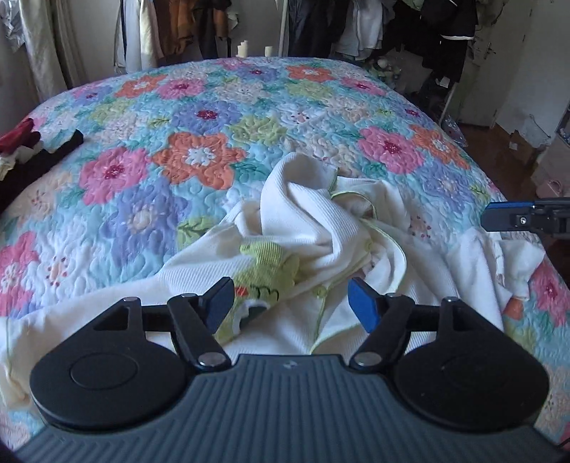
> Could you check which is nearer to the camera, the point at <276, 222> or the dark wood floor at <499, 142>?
The point at <276, 222>.
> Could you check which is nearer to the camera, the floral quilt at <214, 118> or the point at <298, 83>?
The floral quilt at <214, 118>.
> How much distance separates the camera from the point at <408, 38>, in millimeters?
1251 mm.
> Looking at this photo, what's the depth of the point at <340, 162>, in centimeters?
49.7 cm.
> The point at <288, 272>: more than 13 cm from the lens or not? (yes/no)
Yes.
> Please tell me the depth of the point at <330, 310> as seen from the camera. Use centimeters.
30.4 cm.
